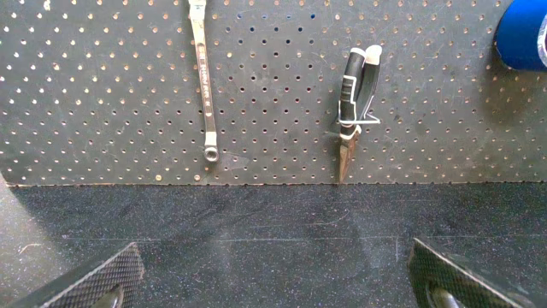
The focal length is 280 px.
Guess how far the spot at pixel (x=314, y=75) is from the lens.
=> about 12.5 inches
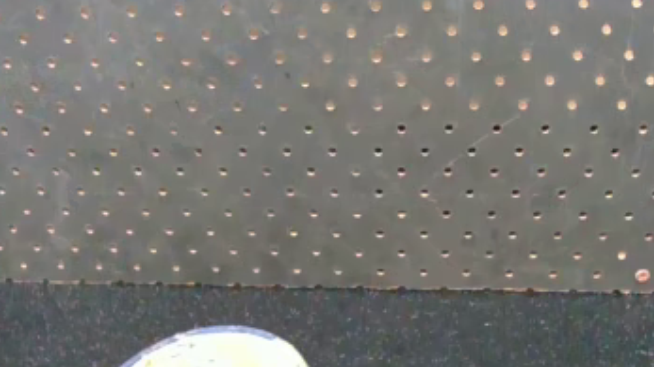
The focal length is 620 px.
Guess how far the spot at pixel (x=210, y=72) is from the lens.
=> about 13.6 inches
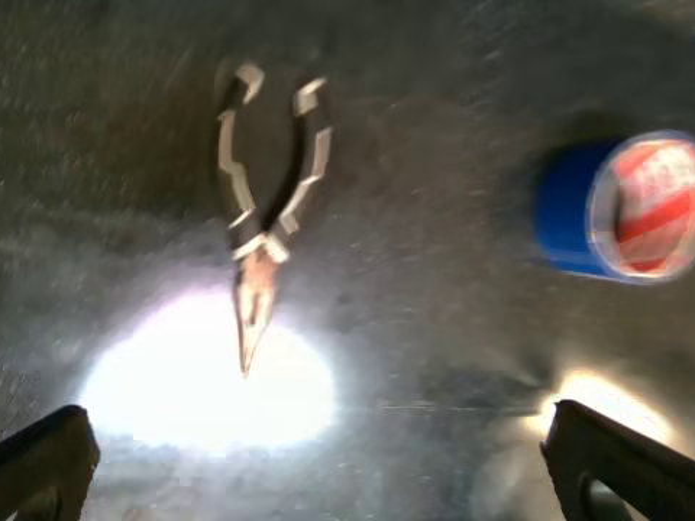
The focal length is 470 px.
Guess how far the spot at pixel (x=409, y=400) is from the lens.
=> about 12.1 inches
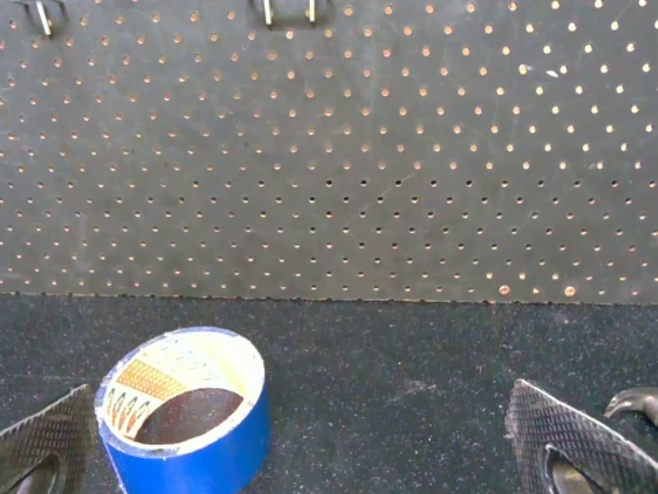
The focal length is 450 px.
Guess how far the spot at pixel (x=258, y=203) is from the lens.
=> about 13.8 inches
